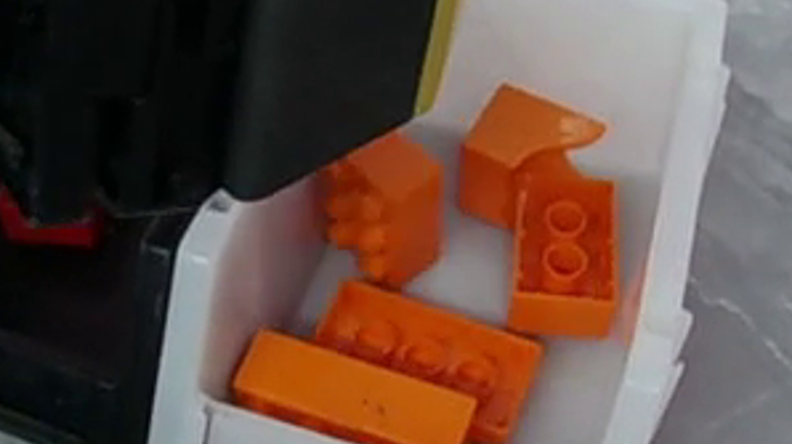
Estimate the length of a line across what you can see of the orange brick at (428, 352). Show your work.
True size ≈ 6.2 cm
Edge pixels: (333, 305), (523, 400)
Size in pixels = √((523 − 333)² + (400 − 305)²) = 212 px
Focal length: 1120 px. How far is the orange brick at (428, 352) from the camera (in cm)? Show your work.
Depth = focal length × true size ÷ size in pixels = 1120 × 6.2 ÷ 212 = 32.8 cm
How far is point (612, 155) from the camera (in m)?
0.350
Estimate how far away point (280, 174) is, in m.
0.191
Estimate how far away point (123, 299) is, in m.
0.362
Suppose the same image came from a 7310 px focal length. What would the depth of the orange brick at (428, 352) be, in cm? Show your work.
Depth = focal length × true size ÷ size in pixels = 7310 × 6.2 ÷ 212 = 213.8 cm
